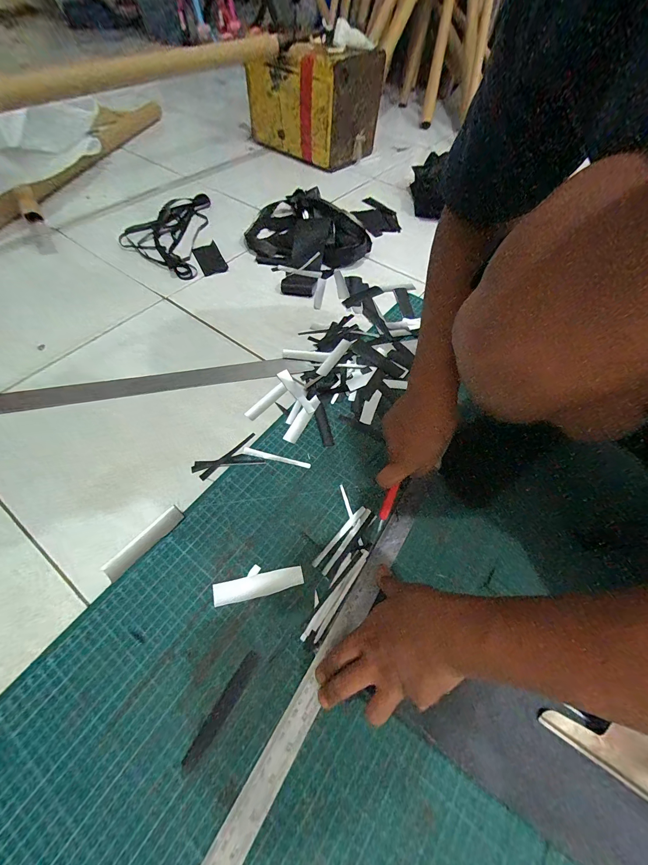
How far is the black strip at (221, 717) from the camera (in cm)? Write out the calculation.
Endpoints: (257, 653), (183, 771)
Physical size ≈ 13.7 cm
Size in the image = sqrt((257 - 183)^2 + (771 - 653)^2) = 139 px
Focal length ≈ 310 px
Distance = focal length * physical size / size in the image = 310 * 13.7 / 139 = 30.6 cm
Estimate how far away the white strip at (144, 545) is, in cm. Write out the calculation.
Endpoints: (106, 576), (181, 510)
Physical size ≈ 12.3 cm
Size in the image = sqrt((181 - 106)^2 + (576 - 510)^2) = 100 px
Distance = focal length * physical size / size in the image = 310 * 12.3 / 100 = 38.1 cm
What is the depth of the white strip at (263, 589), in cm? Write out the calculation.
Endpoints: (212, 596), (303, 575)
Physical size ≈ 10.8 cm
Size in the image = sqrt((303 - 212)^2 + (596 - 575)^2) = 93 px
Distance = focal length * physical size / size in the image = 310 * 10.8 / 93 = 36.0 cm
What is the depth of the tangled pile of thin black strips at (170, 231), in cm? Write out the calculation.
Endpoints: (118, 237), (197, 237)
Physical size ≈ 18.5 cm
Size in the image = 197 - 118 = 79 px
Distance = focal length * physical size / size in the image = 310 * 18.5 / 79 = 72.6 cm
